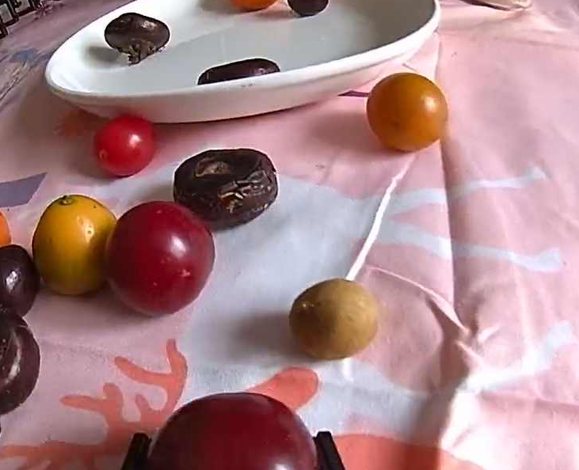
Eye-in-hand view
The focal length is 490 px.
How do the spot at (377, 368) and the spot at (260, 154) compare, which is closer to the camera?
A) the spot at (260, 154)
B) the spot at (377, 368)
B)

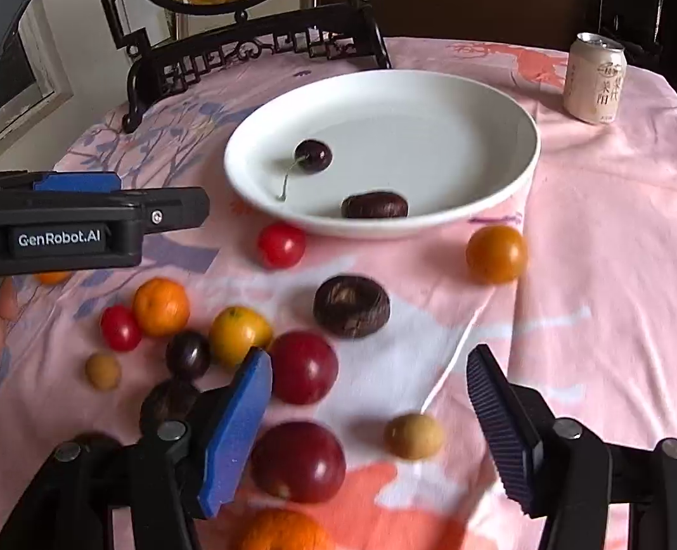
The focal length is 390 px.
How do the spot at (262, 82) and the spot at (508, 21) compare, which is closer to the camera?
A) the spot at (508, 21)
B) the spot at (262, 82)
B)

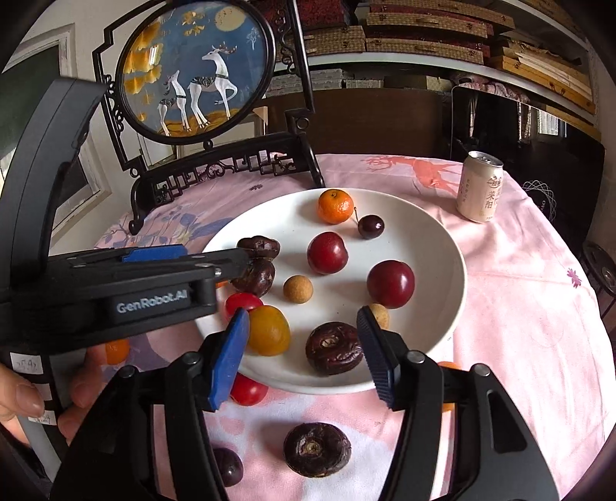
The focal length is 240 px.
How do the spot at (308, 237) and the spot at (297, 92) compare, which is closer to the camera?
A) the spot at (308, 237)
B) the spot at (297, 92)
A)

